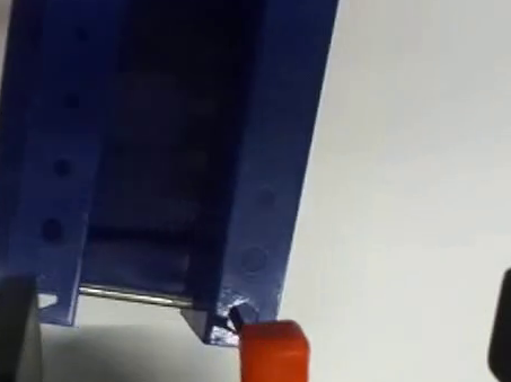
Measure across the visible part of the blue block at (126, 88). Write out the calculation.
True size ≈ 11.5 cm
Edges: (2, 71), (317, 114)
Apparent size = √((317 - 2)² + (114 - 71)²) = 318 px
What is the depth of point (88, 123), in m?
0.29
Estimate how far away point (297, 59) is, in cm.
29.5
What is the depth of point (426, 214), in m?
0.39
